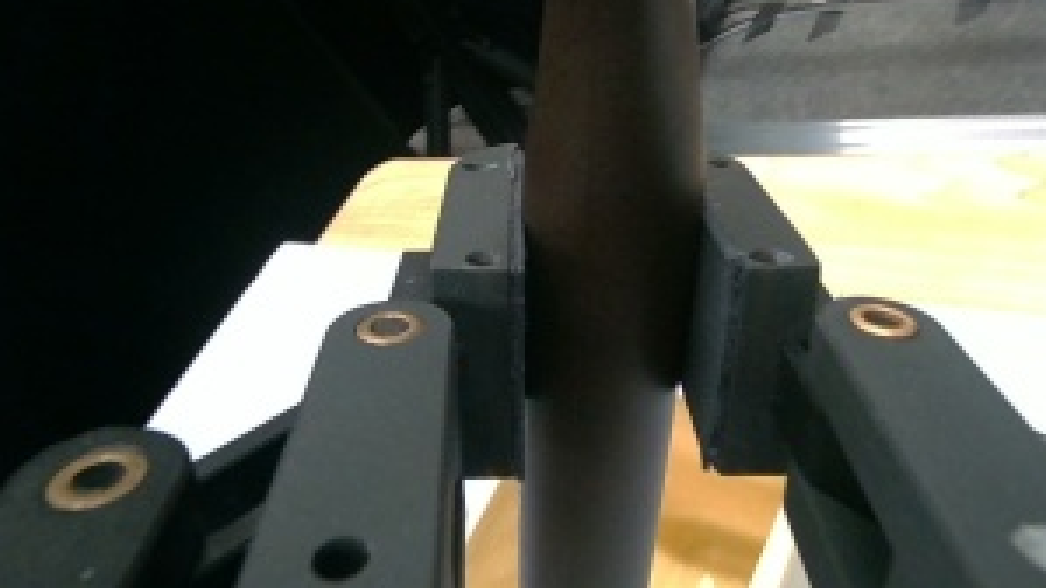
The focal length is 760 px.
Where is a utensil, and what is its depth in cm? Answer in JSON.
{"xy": [610, 71], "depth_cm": 8.1}
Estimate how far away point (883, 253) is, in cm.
34.5
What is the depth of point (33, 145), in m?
1.008
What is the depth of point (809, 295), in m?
0.079
